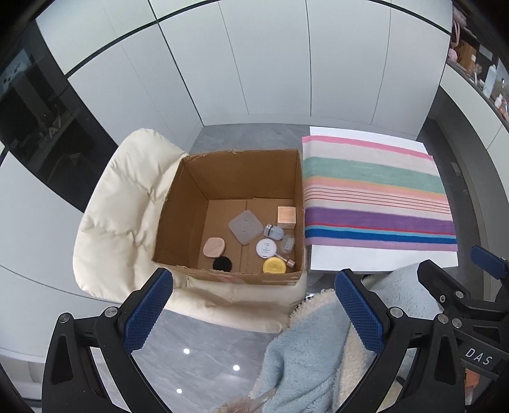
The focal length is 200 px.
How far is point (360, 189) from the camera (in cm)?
54.0
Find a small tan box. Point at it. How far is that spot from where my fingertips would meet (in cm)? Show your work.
Where the fingertips would meet: at (253, 265), depth ≈ 13.1 cm
Small tan box: at (287, 215), depth ≈ 53.8 cm
Ahead = object depth − fingertip depth = 53.8 − 13.1 = 40.7 cm
Right of the fingertips ≈ 9.2 cm
Down from the fingertips ≈ -3.1 cm
Distance = √(ahead² + right² + down²) = √(40.7² + 9.2² + (-3.1)²) = 41.8 cm
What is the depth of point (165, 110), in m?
1.05
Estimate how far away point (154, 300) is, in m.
0.08
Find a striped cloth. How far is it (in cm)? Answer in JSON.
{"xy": [370, 194], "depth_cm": 52.7}
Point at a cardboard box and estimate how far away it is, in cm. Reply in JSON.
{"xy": [216, 185], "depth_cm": 57.4}
